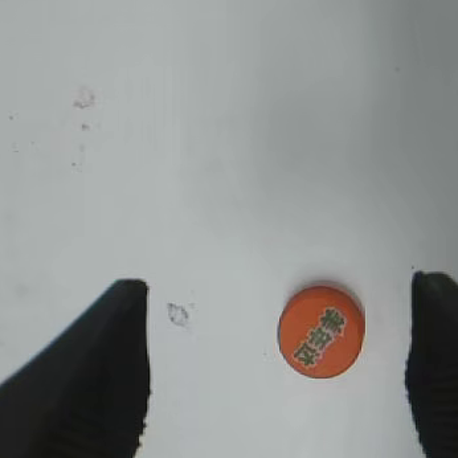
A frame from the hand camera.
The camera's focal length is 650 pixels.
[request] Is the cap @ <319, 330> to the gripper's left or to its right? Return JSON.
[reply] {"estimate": "right"}
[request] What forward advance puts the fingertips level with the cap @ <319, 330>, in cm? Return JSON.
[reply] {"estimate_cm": 7.7}
